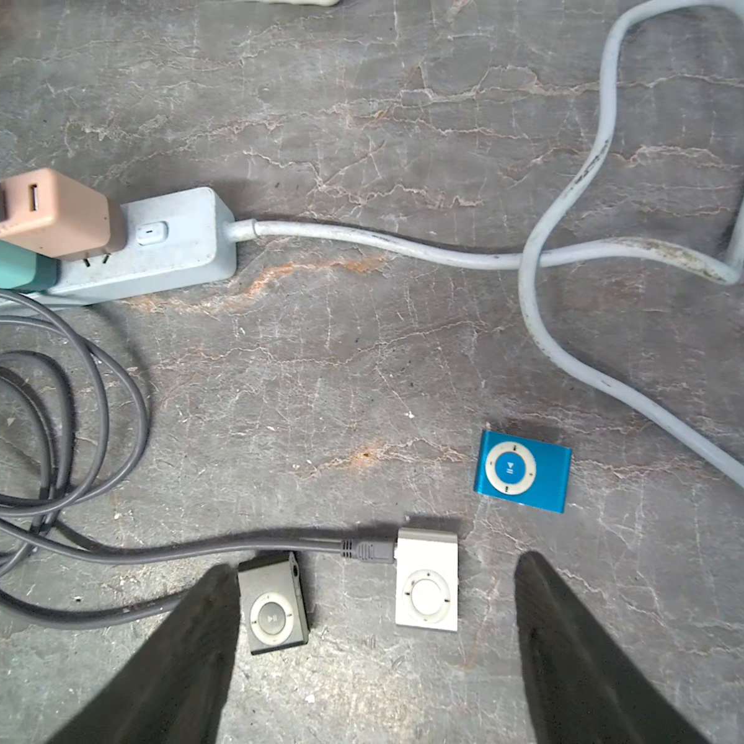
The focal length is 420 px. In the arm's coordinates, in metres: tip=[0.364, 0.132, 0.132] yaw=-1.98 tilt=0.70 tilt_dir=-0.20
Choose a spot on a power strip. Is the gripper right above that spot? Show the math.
Power strip: at (181, 252)
Going straight down, the gripper lands at: (411, 525)
Gap right in the picture: about -0.123 m
Gap up in the picture: about 0.132 m
Picture right, in the arm's axes = (cos(yaw), sin(yaw)) = (cos(-1.98), sin(-1.98)) = (-0.398, -0.917)
Picture up, in the arm's axes = (-sin(yaw), cos(yaw)) = (0.917, -0.398)
Move = gap right * picture right + gap up * picture up = -0.123 * (-0.398, -0.917) + 0.132 * (0.917, -0.398) = (0.170, 0.060) m
Target = tip + move = (0.364, 0.132) + (0.170, 0.060) = (0.534, 0.192) m
Length of the move = sqrt(0.170^2 + 0.060^2) = 0.180 m
Lined up (within 0.02 m)? 0.180 >= 0.02, so no
